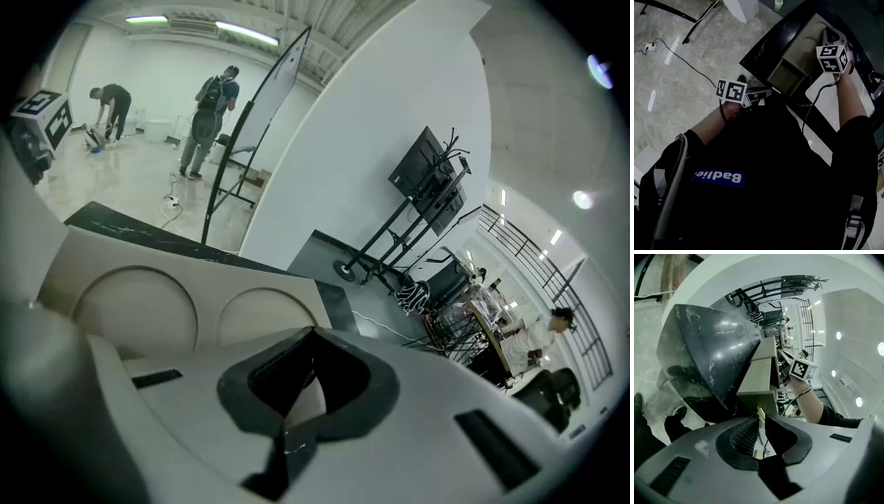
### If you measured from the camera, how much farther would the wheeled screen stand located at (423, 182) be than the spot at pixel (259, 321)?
About 0.934 m.

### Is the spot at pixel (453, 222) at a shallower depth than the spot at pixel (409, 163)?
No.

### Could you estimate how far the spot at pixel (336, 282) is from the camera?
About 1.404 m.

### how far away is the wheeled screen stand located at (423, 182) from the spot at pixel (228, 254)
About 1.465 m.

